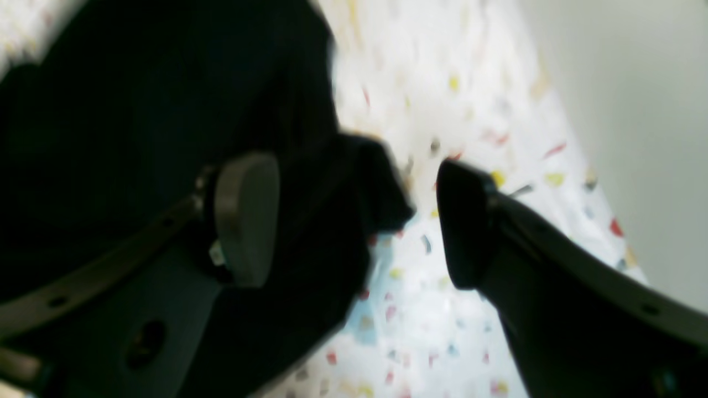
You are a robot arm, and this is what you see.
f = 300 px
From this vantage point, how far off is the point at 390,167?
208 millimetres
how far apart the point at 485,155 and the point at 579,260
163 millimetres
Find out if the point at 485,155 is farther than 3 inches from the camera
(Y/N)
Y
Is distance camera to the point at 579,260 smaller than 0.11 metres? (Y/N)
Y
